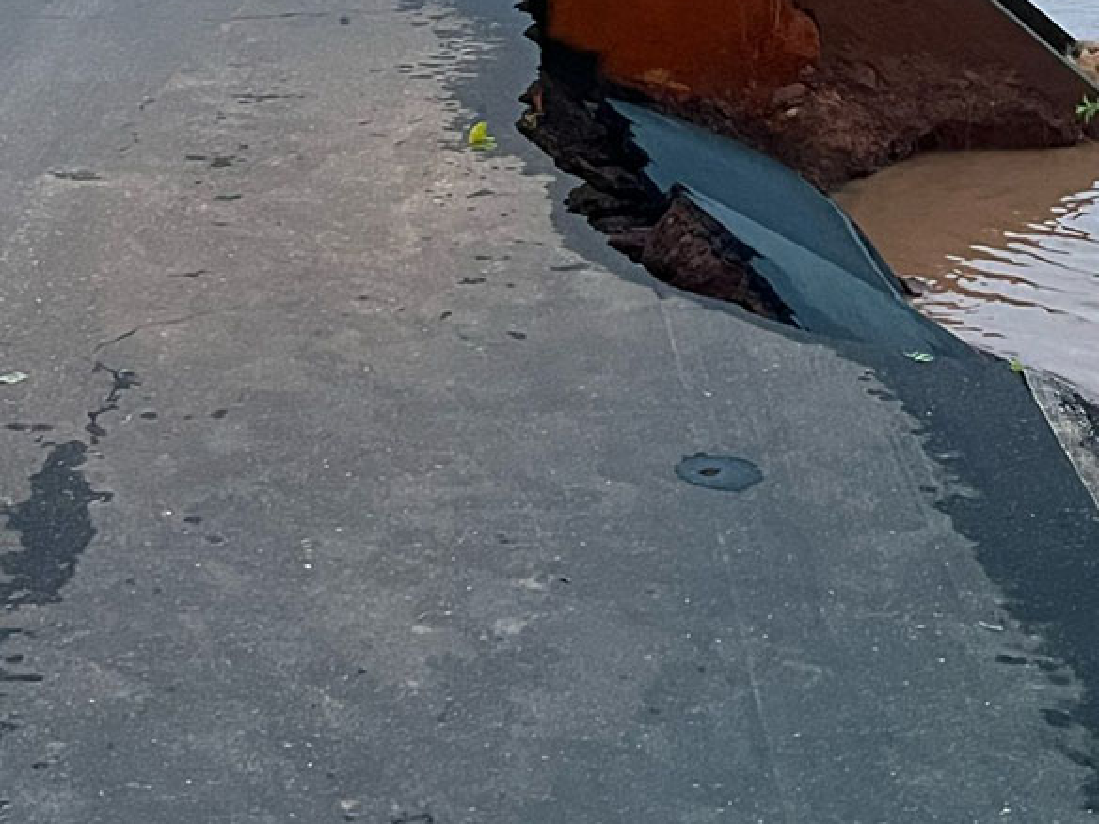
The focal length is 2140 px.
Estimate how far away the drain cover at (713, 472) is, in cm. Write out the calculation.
Edges: (674, 468), (763, 478)
Physical size ≈ 19.2 cm
Size in the image = √((763 − 674)² + (478 − 468)²) = 90 px
Depth = focal length × physical size ÷ size in the image = 2140 × 19.2 ÷ 90 = 456.5 cm
